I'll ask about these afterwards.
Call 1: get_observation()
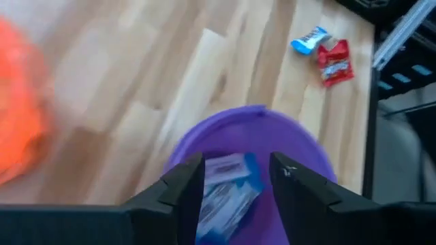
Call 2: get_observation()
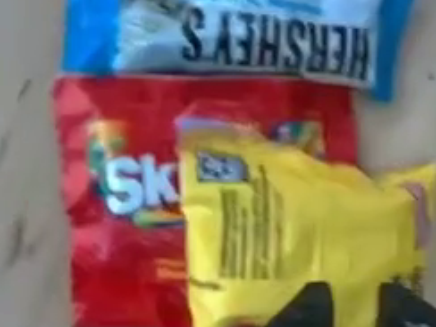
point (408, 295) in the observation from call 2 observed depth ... 0.09 m
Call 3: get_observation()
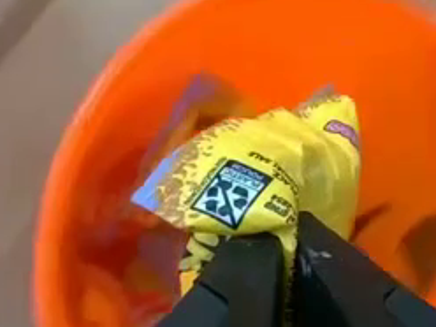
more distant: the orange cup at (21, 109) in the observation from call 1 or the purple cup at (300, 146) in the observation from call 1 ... The purple cup
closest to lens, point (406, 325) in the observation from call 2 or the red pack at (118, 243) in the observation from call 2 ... Point (406, 325) in the observation from call 2
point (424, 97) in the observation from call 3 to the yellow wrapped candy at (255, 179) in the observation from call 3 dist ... 0.10 m
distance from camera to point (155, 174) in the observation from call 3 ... 0.11 m
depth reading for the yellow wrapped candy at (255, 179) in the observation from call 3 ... 0.10 m
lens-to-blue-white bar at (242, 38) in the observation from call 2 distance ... 0.16 m
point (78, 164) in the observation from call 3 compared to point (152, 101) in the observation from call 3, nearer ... Point (78, 164) in the observation from call 3
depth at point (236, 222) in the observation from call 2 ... 0.14 m
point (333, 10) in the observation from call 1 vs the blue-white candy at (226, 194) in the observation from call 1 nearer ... The blue-white candy at (226, 194) in the observation from call 1
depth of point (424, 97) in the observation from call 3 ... 0.18 m
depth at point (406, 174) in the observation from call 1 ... 1.54 m
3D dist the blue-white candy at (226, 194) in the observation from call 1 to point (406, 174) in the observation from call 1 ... 1.86 m
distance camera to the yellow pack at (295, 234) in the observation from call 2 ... 0.14 m
